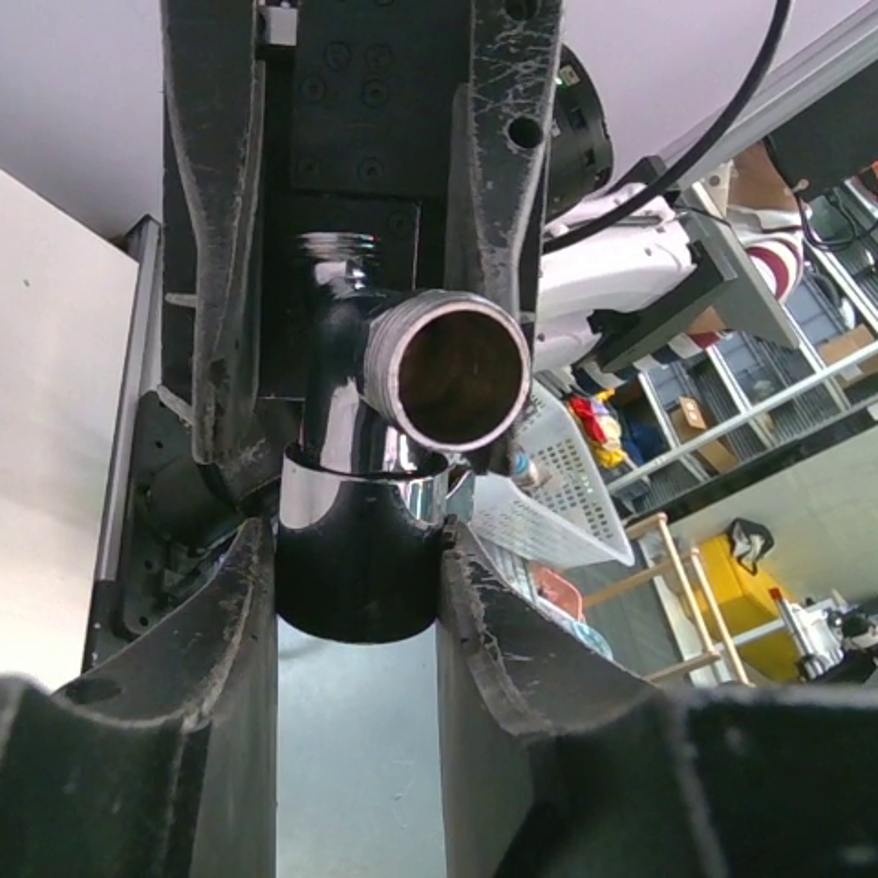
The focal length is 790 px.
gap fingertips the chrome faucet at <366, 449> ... 1.4 in
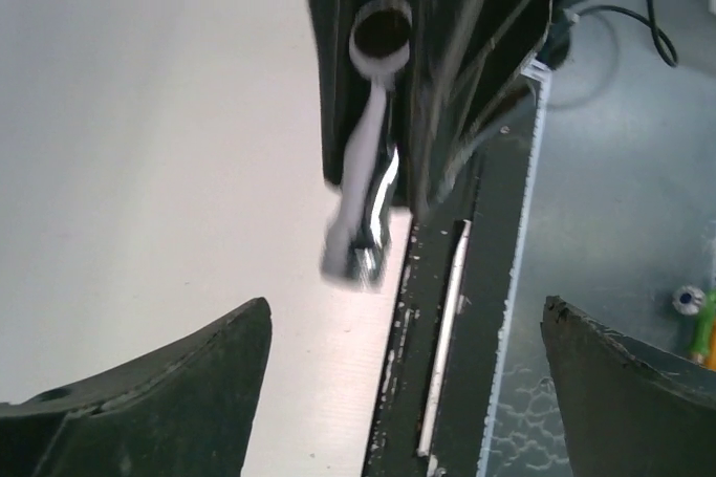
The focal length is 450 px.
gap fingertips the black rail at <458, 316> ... 11.9 in
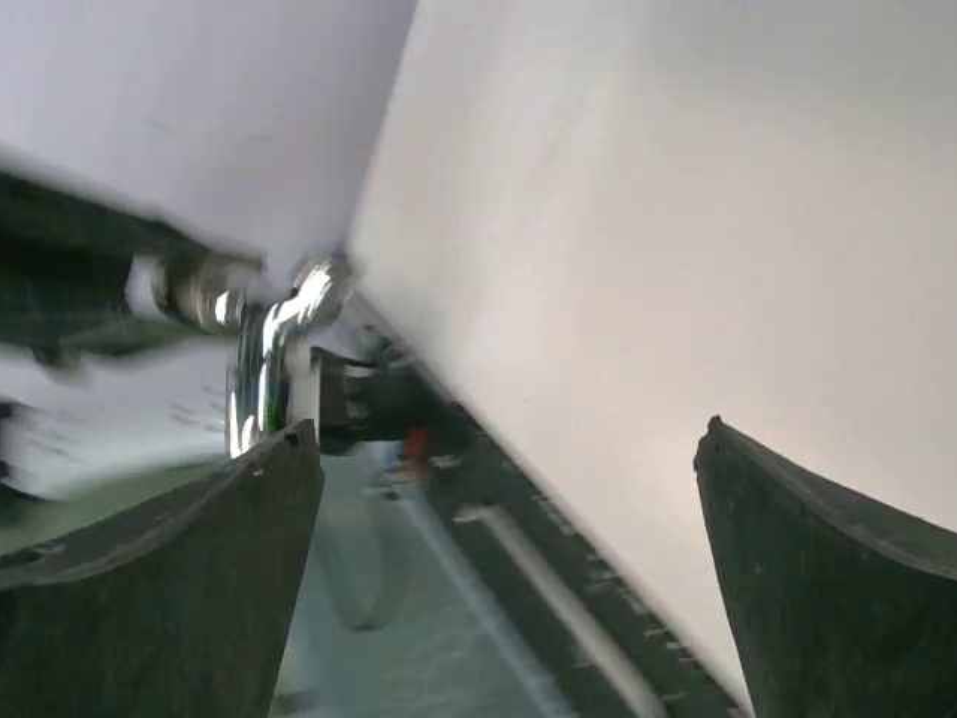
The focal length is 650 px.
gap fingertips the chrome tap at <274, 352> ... 4.0 in
